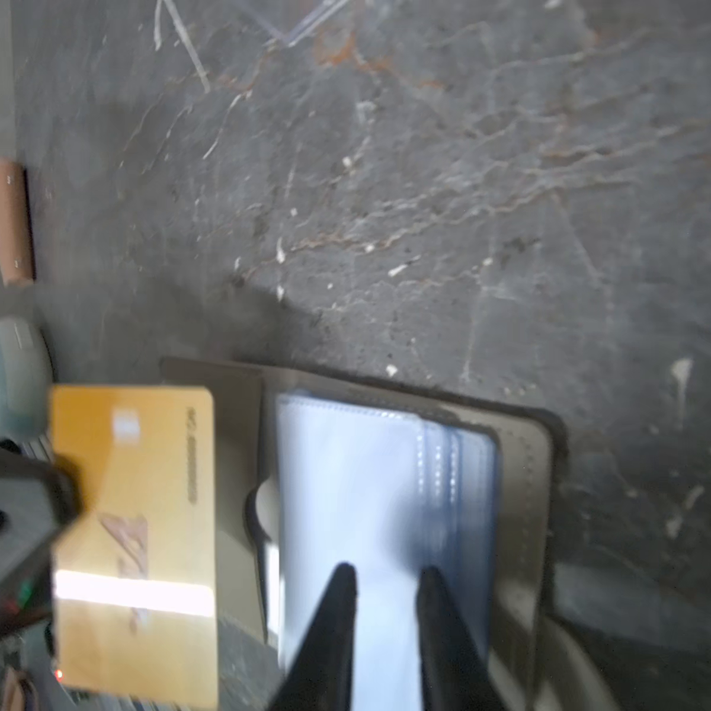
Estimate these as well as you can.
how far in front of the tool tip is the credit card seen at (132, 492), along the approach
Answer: Something like 2.7 centimetres.
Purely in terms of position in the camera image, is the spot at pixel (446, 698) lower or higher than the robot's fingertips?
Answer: The spot at pixel (446, 698) is lower in the camera image.
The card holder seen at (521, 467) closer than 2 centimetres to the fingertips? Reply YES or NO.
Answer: NO
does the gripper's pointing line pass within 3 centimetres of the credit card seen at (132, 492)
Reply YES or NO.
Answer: NO
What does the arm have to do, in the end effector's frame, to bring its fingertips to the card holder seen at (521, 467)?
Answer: Move 2.9 centimetres to the right, 2.7 centimetres up and 0.8 centimetres forward.
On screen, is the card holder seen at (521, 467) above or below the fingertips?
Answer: In the picture, the card holder seen at (521, 467) is above the fingertips.
